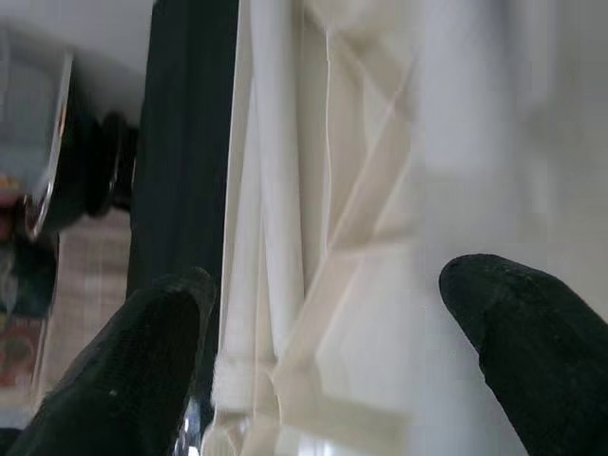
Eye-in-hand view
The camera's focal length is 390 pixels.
Question: Between the spot at pixel (76, 49) and the spot at pixel (217, 420), how far is it (inches)?
Answer: About 34.0 inches.

Question: Distance of the spot at pixel (377, 286) relative to the spot at pixel (17, 167) (inches)?
Answer: About 32.7 inches.

Question: Is distance camera to the spot at pixel (377, 286) smaller than 20 inches?
Answer: Yes.

Question: From where this photo was taken, how far away is the spot at pixel (76, 49) (inches)?
Answer: About 32.8 inches.

Question: When you look at this picture and think about how far things are from the camera, which would you say is nearer, the spot at pixel (17, 167) or the spot at pixel (188, 93)?
Answer: The spot at pixel (188, 93).

Question: Could you estimate how far the spot at pixel (217, 420) is from the camera (inches)?
Answer: About 12.5 inches.

